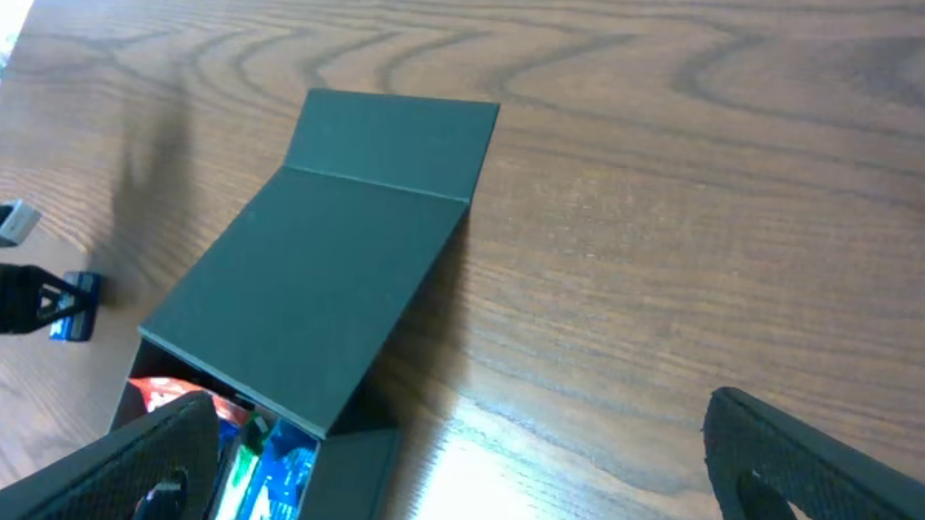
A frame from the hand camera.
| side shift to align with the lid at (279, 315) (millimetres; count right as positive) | -123 |
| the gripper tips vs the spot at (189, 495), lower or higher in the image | higher |
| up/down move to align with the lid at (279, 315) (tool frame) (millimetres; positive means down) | 117 |
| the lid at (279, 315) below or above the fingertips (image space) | above |
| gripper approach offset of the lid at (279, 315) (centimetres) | 22.3 |
